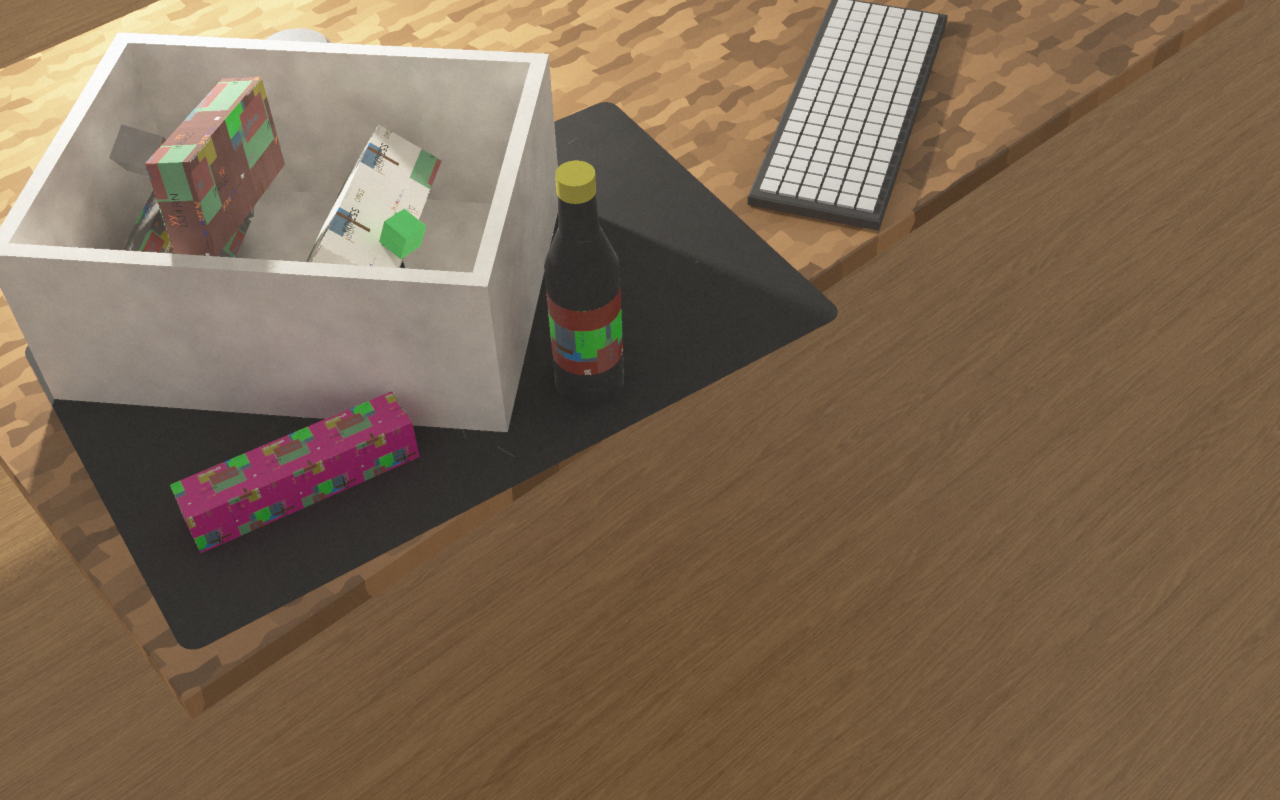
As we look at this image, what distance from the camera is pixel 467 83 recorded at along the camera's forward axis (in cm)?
131.2

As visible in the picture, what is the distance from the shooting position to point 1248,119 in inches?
110.57

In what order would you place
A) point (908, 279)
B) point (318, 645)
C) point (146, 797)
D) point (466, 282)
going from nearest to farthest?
point (466, 282)
point (146, 797)
point (318, 645)
point (908, 279)

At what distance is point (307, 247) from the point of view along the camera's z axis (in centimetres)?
137.9

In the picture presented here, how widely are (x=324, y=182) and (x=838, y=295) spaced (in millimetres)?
1270

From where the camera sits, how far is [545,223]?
52.84 inches

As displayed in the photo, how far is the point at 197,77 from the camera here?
4.401ft

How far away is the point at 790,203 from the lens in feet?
4.566

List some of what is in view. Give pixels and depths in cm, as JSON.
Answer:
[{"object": "block", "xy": [135, 149], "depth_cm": 125.1}, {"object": "cube", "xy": [402, 233], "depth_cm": 119.0}]

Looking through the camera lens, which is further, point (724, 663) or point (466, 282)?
point (724, 663)

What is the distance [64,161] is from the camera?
48.07 inches

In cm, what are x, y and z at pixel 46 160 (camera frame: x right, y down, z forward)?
(-49.5, -20.0, 120.9)

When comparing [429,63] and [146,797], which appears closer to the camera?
[429,63]

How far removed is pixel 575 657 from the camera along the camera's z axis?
6.690 feet

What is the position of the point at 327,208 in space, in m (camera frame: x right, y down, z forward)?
(-0.305, -0.187, 1.416)

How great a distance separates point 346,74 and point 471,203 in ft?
0.575

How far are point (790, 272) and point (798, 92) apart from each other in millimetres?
258

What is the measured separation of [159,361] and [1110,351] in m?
1.686
